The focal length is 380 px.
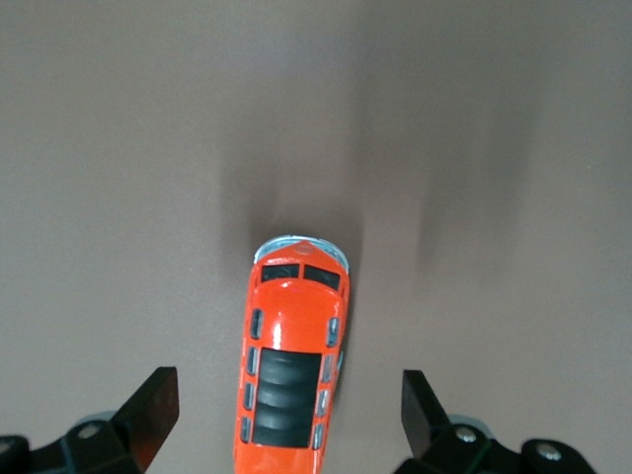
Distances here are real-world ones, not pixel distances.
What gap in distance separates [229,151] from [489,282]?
0.165 m

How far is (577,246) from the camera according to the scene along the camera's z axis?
219mm

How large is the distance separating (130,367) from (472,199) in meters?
0.223

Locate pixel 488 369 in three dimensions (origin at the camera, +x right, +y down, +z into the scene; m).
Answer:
(0.104, 0.080, 0.233)

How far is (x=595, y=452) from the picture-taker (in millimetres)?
245

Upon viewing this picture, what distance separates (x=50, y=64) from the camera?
19.6 centimetres

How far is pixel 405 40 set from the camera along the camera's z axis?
0.645ft

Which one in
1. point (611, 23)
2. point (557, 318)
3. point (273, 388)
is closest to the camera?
point (273, 388)

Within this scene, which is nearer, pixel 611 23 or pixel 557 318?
pixel 611 23

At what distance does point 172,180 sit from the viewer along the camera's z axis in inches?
8.19

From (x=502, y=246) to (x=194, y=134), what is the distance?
0.599 feet

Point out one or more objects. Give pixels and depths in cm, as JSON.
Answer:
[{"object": "bus", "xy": [291, 366], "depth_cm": 17.5}]

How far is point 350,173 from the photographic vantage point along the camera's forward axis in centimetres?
20.9

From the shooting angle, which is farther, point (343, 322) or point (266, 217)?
point (266, 217)

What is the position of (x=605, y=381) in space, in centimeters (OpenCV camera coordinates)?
(17.9, 8.9, 23.5)

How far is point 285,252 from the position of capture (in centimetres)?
18.7

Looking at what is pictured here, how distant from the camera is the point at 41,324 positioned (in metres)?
0.222

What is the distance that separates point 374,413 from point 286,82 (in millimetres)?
201
